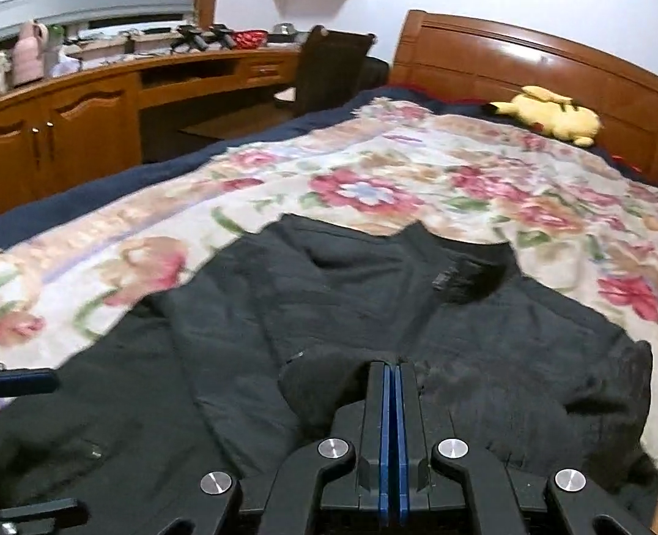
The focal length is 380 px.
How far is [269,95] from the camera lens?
1.732 m

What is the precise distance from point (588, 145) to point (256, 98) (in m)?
1.499

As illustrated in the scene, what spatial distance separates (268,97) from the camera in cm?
172.8

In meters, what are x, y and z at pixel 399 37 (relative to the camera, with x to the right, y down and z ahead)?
(0.312, -1.173, 1.692)

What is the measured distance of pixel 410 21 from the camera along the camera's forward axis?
5.336 ft

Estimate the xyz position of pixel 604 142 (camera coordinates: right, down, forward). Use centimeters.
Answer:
(121.4, -57.9, 135.0)

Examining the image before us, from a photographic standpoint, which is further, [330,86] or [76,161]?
[330,86]

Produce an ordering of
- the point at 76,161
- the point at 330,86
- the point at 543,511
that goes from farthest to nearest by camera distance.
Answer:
the point at 330,86
the point at 76,161
the point at 543,511

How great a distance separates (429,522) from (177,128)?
5.077 ft

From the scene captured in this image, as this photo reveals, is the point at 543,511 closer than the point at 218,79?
Yes

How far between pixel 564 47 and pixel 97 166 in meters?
1.952

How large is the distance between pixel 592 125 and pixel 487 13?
2.449ft

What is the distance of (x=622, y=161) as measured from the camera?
131.5 cm

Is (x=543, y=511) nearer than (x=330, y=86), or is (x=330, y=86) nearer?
(x=543, y=511)

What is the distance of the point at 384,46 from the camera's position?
1.756m

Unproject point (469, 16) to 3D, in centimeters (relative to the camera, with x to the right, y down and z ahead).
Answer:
(62.5, -122.7, 149.4)

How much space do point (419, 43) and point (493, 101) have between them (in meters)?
0.479

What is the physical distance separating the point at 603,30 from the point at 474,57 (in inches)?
26.42

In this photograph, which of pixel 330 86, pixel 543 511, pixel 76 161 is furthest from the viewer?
pixel 330 86

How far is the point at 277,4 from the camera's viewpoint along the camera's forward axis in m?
1.916

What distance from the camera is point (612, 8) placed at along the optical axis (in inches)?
44.34

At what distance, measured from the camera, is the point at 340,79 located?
139.9 centimetres

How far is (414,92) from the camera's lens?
166.5 centimetres
